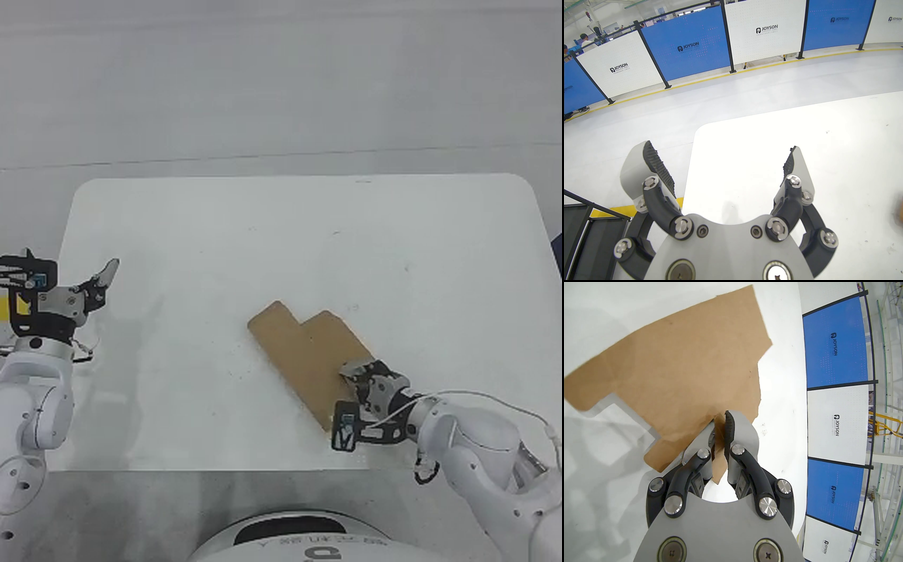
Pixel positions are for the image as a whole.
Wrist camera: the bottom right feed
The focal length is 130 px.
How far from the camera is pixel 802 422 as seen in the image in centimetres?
39.7

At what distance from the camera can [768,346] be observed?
0.794 ft

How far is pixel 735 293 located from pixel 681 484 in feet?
0.815

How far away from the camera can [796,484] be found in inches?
14.41

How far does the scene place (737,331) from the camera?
178 mm

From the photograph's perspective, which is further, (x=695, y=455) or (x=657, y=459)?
(x=657, y=459)

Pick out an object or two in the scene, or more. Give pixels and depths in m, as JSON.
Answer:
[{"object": "carton", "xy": [681, 369], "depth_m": 0.118}]

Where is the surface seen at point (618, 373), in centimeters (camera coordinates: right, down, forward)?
(-7.5, -3.2, 8.8)

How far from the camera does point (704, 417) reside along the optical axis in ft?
0.457

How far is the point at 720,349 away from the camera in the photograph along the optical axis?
15.3 centimetres

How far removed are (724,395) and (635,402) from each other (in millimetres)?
95

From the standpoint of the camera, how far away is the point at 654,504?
0.063 meters

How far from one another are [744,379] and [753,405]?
0.146ft

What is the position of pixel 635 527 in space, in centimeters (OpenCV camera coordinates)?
(-7.1, 8.7, 9.5)

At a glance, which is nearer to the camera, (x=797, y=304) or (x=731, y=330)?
(x=731, y=330)

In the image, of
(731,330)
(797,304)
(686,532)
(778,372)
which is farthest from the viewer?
(797,304)

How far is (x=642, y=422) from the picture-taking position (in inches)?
3.95

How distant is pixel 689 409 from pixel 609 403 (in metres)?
0.061
